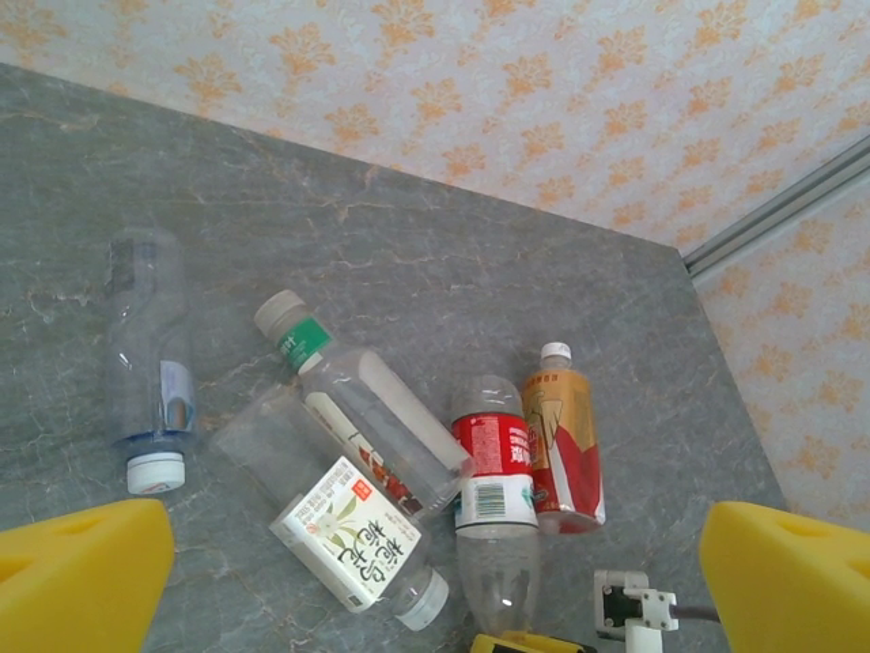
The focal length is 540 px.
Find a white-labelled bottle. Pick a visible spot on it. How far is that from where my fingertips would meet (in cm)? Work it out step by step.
Where the fingertips would meet: at (435, 525), depth ≈ 9.4 cm
White-labelled bottle: at (390, 436), depth ≈ 39.0 cm
Ahead = object depth - fingertip depth = 39.0 - 9.4 = 29.6 cm
Right of the fingertips ≈ -2.9 cm
Down from the fingertips ≈ 4.4 cm
Distance = sqrt(ahead^2 + right^2 + down^2) = sqrt(29.6^2 + (-2.9)^2 + 4.4^2) = 30.1 cm
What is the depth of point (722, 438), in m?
0.690
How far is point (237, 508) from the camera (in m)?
0.372
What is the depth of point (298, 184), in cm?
53.8
